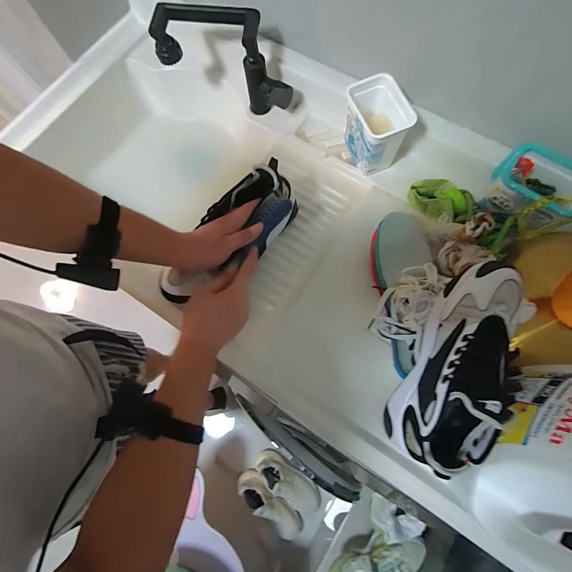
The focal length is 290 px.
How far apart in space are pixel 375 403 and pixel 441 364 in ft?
0.445

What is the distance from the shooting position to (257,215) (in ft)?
1.545

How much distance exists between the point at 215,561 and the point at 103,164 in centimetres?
123.6

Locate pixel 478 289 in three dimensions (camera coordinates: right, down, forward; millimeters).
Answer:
(254, 4, 389)

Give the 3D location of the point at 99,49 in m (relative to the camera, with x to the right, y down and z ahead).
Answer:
(-0.449, -0.568, 0.709)

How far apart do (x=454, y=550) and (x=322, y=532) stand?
19.41 inches

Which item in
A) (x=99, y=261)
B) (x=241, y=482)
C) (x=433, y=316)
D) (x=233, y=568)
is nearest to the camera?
(x=99, y=261)

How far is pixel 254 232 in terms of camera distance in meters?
0.451

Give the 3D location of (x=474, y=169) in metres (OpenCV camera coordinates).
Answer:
(0.356, -0.221, 0.558)

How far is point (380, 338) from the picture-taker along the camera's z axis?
0.506 m

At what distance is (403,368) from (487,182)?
1.282ft

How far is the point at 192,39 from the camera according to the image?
0.674 m

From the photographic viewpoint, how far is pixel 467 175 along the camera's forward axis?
56.7 centimetres

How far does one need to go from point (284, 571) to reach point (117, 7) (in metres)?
1.906

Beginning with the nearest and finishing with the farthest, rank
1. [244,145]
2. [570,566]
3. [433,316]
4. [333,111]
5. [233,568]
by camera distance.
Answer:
[570,566] → [433,316] → [333,111] → [244,145] → [233,568]

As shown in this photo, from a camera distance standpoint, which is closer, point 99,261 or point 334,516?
point 99,261

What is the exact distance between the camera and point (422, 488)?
0.434 metres

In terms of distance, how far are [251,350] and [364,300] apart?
0.220 meters

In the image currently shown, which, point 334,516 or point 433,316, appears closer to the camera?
point 433,316

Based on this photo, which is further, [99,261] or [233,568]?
[233,568]

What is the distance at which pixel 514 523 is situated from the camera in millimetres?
321

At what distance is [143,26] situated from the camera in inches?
28.76

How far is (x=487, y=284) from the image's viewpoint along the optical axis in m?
0.386
